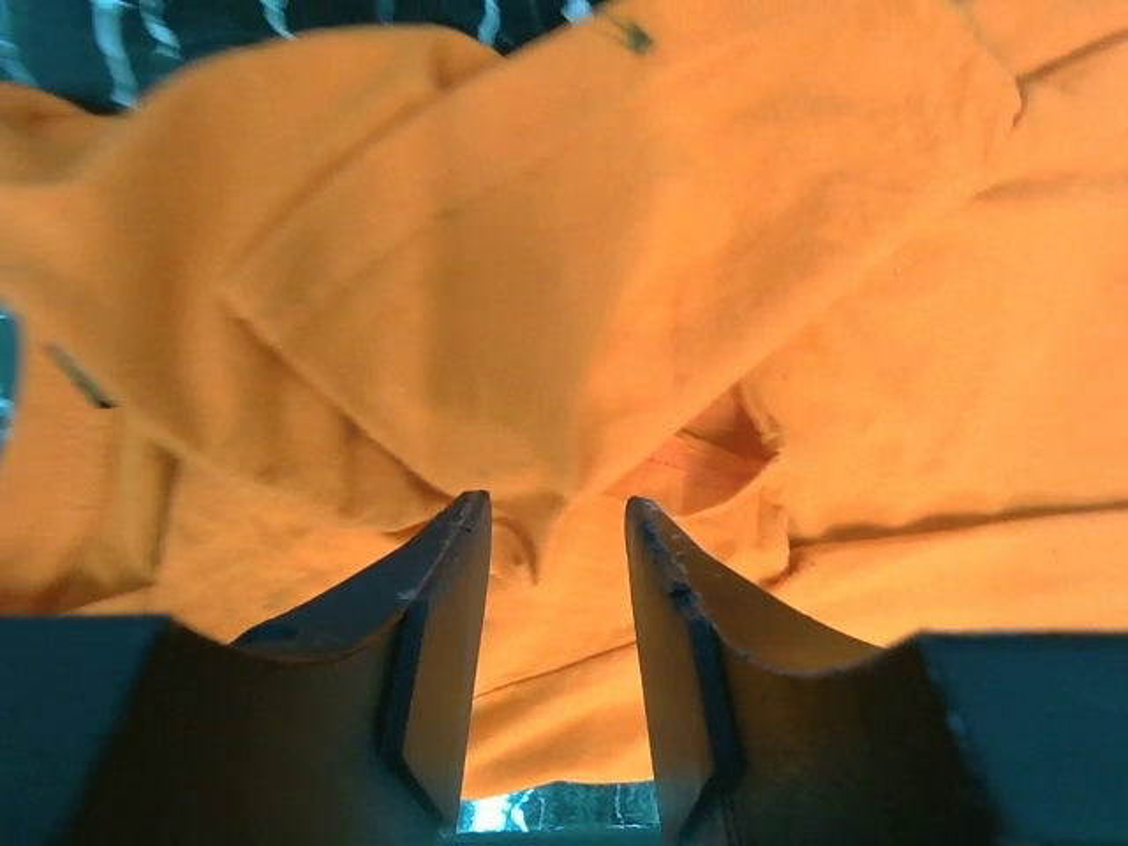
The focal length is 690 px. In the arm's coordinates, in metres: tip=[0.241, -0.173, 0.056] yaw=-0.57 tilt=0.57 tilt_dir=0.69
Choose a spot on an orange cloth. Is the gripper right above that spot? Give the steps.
Orange cloth: pixel (772, 268)
Going straight down, the gripper lands at: (540, 476)
Offset right in the picture ≈ 0.059 m
Offset up in the picture ≈ 0.049 m
Picture right, in the arm's axes = (cos(yaw), sin(yaw)) = (cos(-0.57), sin(-0.57)) = (0.842, -0.540)
Picture up, in the arm's axes = (-sin(yaw), cos(yaw)) = (0.540, 0.842)
Move = offset right * picture right + offset up * picture up = 0.059 * (0.842, -0.540) + 0.049 * (0.540, 0.842) = (0.076, 0.009) m
Target = tip + move = (0.241, -0.173) + (0.076, 0.009) = (0.317, -0.164) m
Length of the move = sqrt(0.076^2 + 0.009^2) = 0.077 m
Lined up (within 0.02 m)? 0.077 >= 0.02, so no
